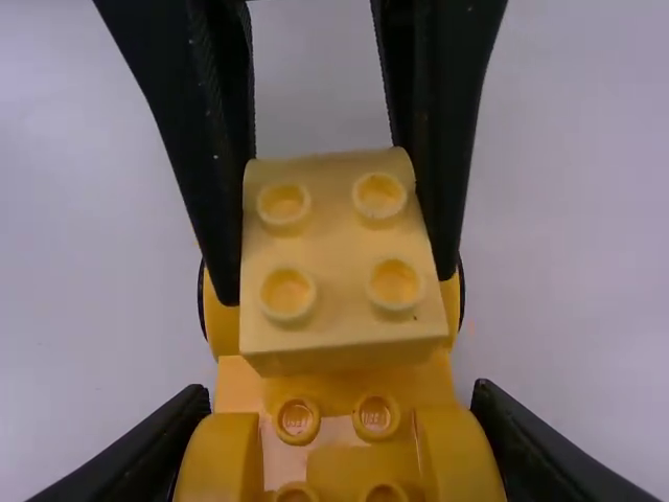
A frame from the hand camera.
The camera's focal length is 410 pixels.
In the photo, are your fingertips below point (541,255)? yes
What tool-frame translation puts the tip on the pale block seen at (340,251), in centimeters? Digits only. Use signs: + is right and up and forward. (0.0, 4.1, -0.4)
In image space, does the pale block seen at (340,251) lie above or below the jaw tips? above
